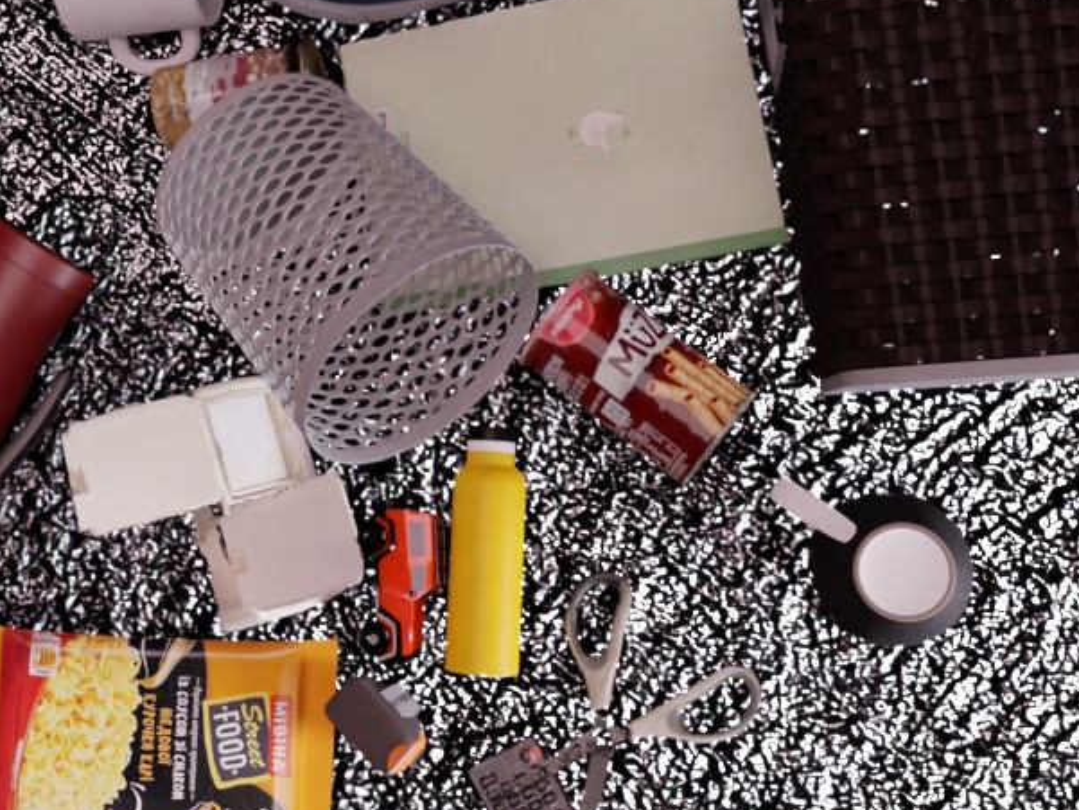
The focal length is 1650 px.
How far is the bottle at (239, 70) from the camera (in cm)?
105.3
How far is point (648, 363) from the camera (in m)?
0.93
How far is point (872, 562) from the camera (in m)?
0.86
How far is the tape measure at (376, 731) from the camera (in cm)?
96.9
